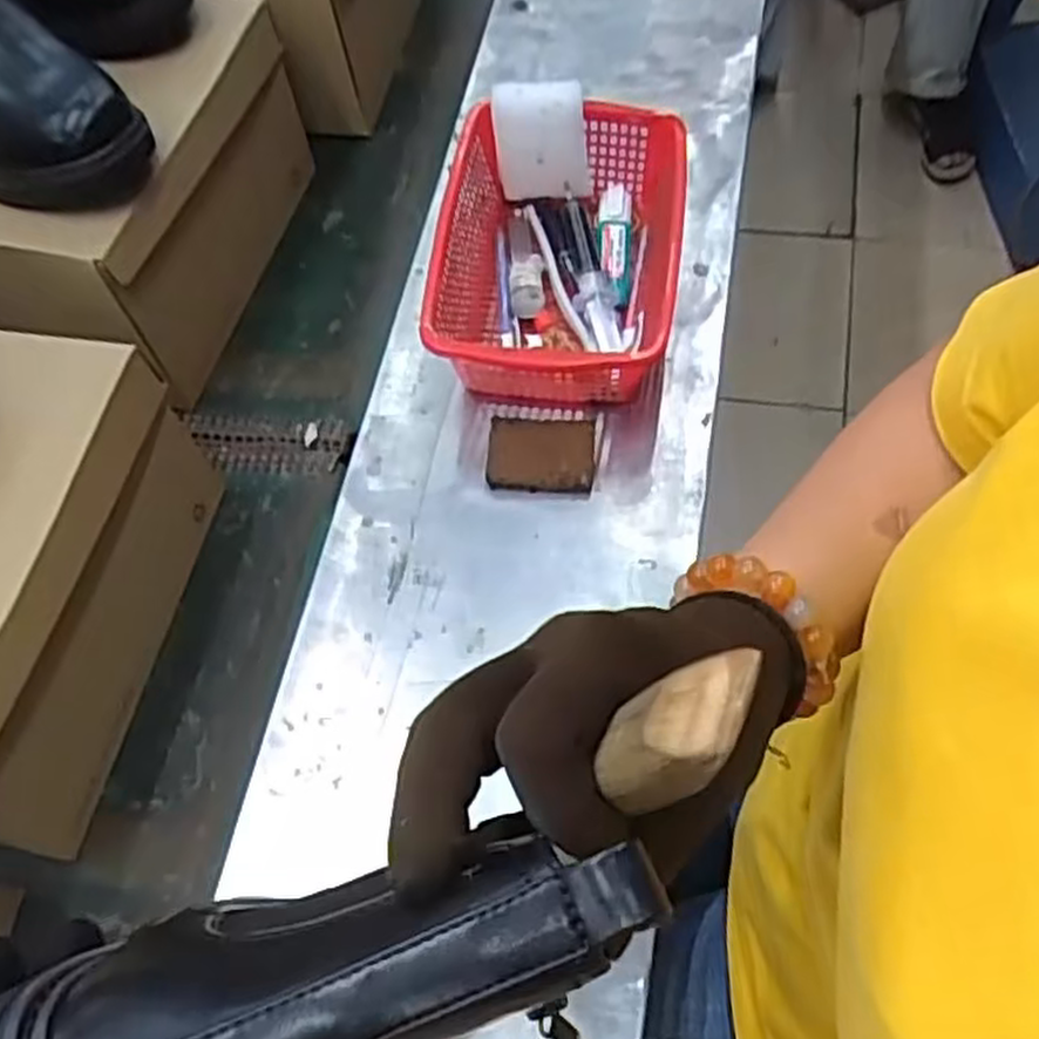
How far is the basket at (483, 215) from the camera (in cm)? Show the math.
Edges: (588, 98), (588, 409)
Physical size ~ 20.6 cm
Apparent size = 409 - 98 = 311 px
Focal length ~ 900 px
Depth = focal length * physical size / apparent size = 900 * 20.6 / 311 = 59.6 cm
